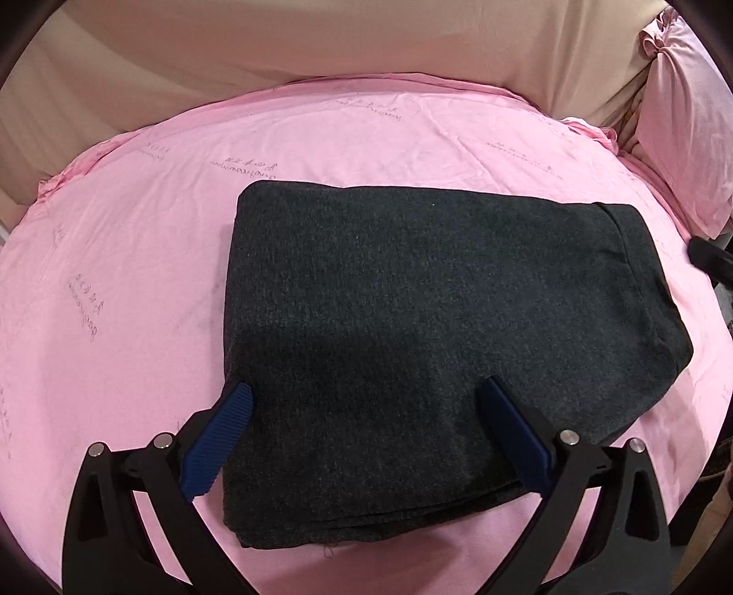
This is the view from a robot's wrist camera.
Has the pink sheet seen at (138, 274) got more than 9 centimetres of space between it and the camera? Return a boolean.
true
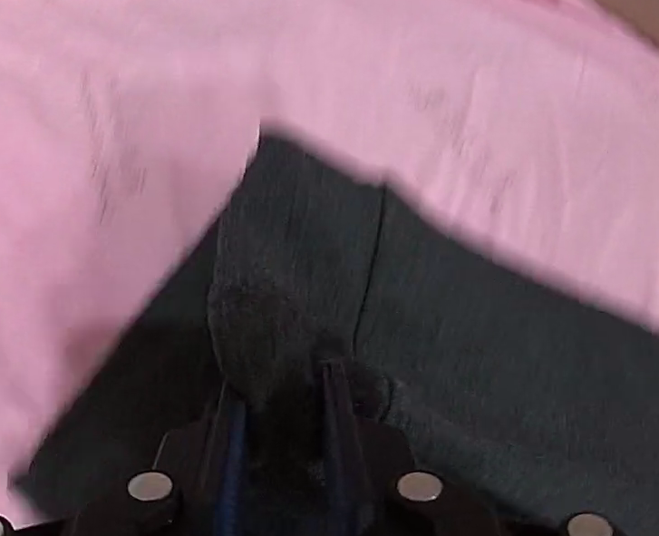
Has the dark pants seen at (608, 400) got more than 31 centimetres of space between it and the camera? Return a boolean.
false
